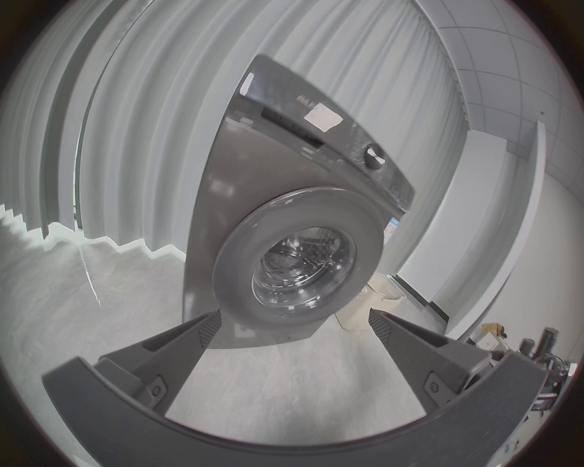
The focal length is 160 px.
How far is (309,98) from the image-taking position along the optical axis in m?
0.216

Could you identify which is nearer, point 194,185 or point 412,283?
point 194,185

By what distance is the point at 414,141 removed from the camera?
104.7 centimetres

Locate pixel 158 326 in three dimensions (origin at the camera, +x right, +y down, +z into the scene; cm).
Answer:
(-51.7, 36.4, 44.7)

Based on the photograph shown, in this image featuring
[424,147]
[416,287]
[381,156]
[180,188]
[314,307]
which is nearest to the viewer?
[381,156]

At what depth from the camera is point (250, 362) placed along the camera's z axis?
0.509 metres

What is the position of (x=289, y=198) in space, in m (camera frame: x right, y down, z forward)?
(-0.003, -0.068, 0.308)

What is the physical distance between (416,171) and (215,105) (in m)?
1.718

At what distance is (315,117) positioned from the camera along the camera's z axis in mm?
233

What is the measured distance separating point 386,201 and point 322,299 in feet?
1.249

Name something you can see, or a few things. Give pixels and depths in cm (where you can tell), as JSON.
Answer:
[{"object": "door", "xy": [301, 265], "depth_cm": 56.3}, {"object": "wall", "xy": [475, 230]}, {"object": "basket", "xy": [365, 303], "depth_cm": 80.6}]

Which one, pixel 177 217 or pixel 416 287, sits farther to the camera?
pixel 416 287

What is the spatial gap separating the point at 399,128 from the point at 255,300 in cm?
145.2

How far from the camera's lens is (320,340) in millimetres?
749

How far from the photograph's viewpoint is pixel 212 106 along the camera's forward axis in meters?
0.517

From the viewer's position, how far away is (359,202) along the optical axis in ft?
1.233

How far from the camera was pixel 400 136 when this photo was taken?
37.93 inches

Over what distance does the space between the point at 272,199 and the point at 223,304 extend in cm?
27.3
